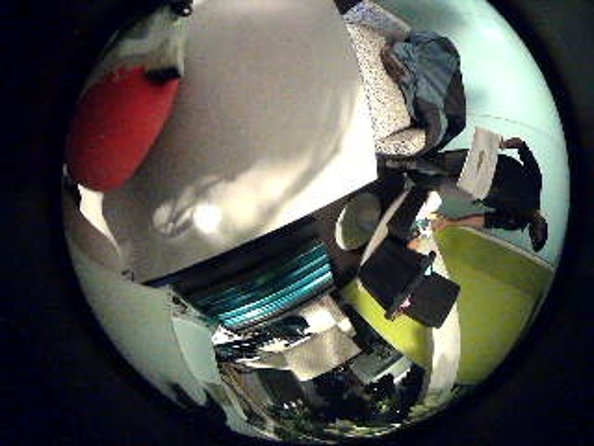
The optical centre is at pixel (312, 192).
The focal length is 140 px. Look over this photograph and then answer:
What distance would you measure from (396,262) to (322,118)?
2.536 ft

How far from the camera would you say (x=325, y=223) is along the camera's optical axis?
1.158 meters

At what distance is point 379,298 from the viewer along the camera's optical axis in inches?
20.95

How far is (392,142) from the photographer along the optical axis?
59.0cm

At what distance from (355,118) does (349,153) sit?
0.127 ft

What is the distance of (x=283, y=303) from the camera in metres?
0.202

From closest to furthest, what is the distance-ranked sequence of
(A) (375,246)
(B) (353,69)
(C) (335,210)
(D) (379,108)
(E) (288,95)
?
(E) (288,95), (B) (353,69), (D) (379,108), (A) (375,246), (C) (335,210)

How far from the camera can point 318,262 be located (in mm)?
215

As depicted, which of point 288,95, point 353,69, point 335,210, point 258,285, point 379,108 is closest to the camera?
point 288,95

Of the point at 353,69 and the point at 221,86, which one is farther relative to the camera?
the point at 353,69

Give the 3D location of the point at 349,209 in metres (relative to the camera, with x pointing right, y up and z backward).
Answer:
(0.326, -0.176, -1.234)

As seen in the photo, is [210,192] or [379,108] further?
[379,108]

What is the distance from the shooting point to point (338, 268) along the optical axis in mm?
1399

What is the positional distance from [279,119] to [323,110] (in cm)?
4.3

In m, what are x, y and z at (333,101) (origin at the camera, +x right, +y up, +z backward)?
(0.018, 0.083, -0.117)

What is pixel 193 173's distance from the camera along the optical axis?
0.079m

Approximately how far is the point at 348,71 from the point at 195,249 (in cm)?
22.3

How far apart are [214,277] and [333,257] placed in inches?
52.68

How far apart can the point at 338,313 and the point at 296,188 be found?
1.031 metres

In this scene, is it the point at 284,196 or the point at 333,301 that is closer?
the point at 284,196

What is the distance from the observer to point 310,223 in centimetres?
19.1

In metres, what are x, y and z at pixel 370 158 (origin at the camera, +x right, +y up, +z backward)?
(0.067, 0.037, -0.157)

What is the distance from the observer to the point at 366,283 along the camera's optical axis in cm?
64.3
